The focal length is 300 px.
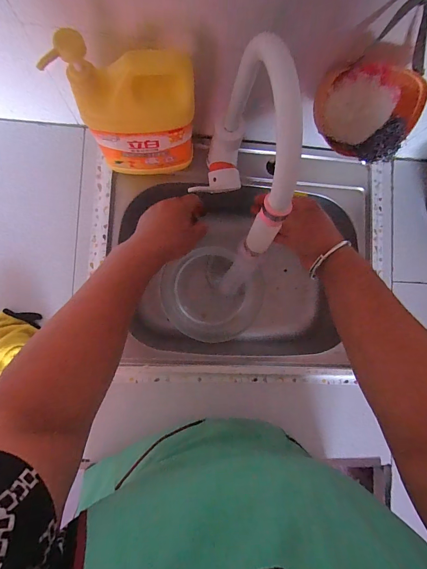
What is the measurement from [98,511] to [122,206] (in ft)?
1.538

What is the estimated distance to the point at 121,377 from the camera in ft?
1.736

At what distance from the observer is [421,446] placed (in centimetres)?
24.0

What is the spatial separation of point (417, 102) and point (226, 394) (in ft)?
1.695

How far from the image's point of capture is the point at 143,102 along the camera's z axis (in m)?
0.370

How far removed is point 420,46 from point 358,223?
1.038 ft

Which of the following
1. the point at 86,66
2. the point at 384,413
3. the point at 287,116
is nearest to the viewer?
the point at 287,116

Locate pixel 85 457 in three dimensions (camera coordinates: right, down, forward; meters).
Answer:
(-0.220, 0.298, 0.520)

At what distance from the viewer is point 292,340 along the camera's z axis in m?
0.612

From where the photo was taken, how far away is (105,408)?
1.724ft

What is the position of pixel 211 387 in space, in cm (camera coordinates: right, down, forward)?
(-0.3, 18.8, 55.1)

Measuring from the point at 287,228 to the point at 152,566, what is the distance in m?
0.337

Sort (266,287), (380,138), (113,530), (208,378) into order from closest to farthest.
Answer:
(113,530) → (380,138) → (208,378) → (266,287)

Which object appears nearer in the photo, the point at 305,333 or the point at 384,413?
the point at 384,413

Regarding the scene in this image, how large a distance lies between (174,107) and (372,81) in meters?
0.227

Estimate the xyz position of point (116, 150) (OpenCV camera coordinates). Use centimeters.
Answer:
(-14.4, -20.0, 44.9)

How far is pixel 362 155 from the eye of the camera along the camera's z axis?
0.388 meters

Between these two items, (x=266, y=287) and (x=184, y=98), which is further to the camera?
(x=266, y=287)

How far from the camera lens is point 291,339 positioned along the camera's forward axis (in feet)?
2.008

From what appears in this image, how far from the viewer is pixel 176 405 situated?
1.796ft

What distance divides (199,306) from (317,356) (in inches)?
11.11

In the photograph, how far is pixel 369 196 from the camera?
1.933ft

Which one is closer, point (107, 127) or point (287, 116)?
point (287, 116)
